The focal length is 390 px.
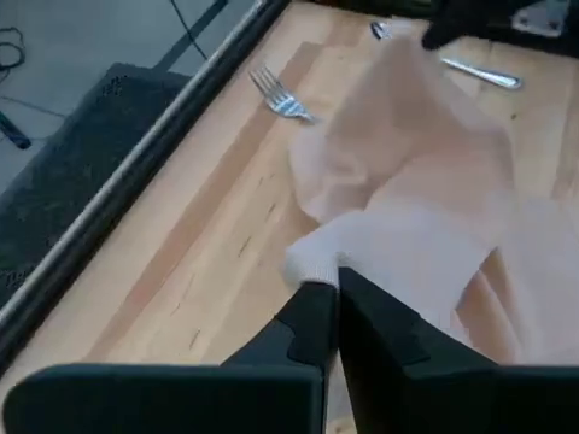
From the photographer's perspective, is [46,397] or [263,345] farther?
[263,345]

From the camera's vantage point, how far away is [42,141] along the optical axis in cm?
155.8

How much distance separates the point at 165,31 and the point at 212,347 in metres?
1.89

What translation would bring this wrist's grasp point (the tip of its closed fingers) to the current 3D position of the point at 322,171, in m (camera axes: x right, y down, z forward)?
(0.018, -0.062, 0.250)

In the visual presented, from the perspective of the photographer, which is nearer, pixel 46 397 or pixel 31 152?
pixel 46 397

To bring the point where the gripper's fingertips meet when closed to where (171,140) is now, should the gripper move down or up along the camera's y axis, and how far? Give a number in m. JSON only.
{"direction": "up", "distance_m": 0.100}

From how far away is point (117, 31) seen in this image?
74.20 inches

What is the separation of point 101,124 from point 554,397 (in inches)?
32.87

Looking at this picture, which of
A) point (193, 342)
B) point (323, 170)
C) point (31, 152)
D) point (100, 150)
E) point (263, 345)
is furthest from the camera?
point (31, 152)

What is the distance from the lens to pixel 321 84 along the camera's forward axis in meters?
0.45

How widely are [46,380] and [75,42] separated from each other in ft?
7.38

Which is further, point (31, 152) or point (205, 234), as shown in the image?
point (31, 152)

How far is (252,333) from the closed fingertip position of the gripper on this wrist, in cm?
22.0

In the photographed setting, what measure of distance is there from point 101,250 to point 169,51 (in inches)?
64.93

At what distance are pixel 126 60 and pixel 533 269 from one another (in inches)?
74.35

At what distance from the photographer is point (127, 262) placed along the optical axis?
1.164 ft

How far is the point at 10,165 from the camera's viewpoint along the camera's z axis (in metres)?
1.51

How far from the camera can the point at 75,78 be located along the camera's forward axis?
1736 millimetres

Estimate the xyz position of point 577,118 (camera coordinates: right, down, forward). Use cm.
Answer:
(29.4, -10.0, 38.9)

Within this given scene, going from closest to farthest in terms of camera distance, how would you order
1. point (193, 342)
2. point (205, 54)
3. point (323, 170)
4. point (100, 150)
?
point (193, 342)
point (323, 170)
point (100, 150)
point (205, 54)

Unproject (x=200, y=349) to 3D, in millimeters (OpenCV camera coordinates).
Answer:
(-70, 105, 310)

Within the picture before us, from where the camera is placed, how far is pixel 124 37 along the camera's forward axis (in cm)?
185.3

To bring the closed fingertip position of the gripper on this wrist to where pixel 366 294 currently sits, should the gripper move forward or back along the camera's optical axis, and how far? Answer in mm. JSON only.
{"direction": "back", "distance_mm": 23}

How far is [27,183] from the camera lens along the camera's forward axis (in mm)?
695

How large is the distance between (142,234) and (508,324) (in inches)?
12.39

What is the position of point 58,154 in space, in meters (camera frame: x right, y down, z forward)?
(-0.423, -0.114, 0.723)

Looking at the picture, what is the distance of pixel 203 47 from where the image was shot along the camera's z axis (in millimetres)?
1768
